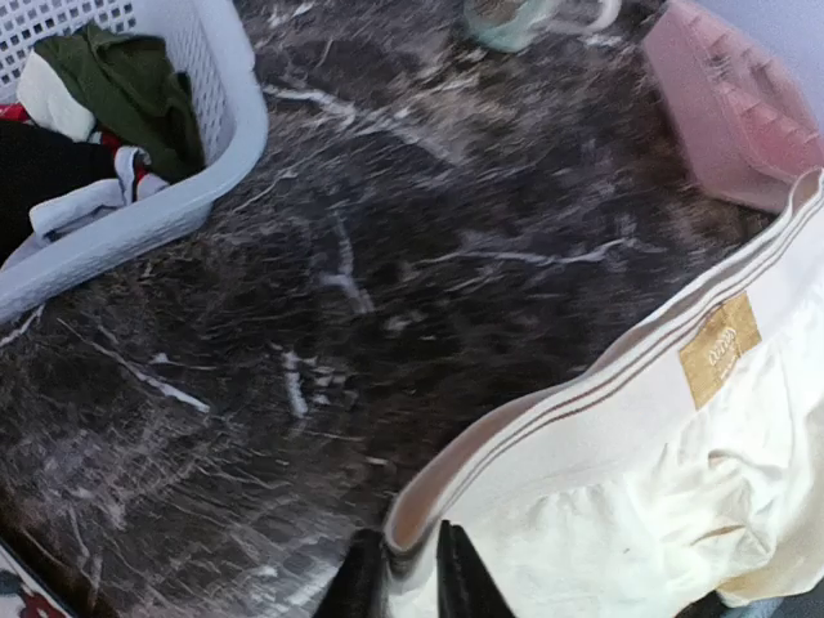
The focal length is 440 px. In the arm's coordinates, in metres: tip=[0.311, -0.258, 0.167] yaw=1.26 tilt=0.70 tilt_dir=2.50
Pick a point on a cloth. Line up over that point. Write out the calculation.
Cloth: at (121, 76)
Spot straight below the gripper: (338, 468)
Error right in the image ≈ -0.152 m
Error up in the image ≈ 0.224 m
Image right, in the arm's axes = (cos(yaw), sin(yaw)) = (cos(1.26), sin(1.26)) = (0.306, 0.952)
Image up, in the arm's axes = (-sin(yaw), cos(yaw)) = (-0.952, 0.306)
Move = error right * image right + error up * image up = -0.152 * (0.306, 0.952) + 0.224 * (-0.952, 0.306) = (-0.260, -0.076) m
Target = tip + move = (0.311, -0.258) + (-0.260, -0.076) = (0.051, -0.334) m
Length of the move = sqrt((-0.260)^2 + (-0.076)^2) = 0.271 m
Already lined up (within 0.02 m)? 0.271 >= 0.02, so no
